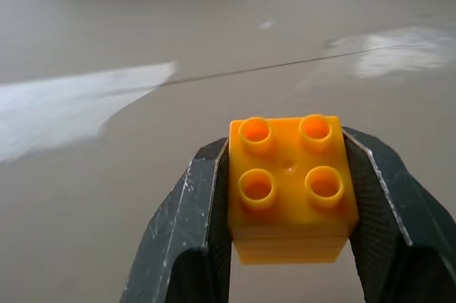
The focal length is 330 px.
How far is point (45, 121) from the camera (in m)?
0.173
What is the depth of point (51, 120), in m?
0.174
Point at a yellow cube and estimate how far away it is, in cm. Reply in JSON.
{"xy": [290, 185], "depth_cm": 8.2}
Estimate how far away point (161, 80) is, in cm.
19.7
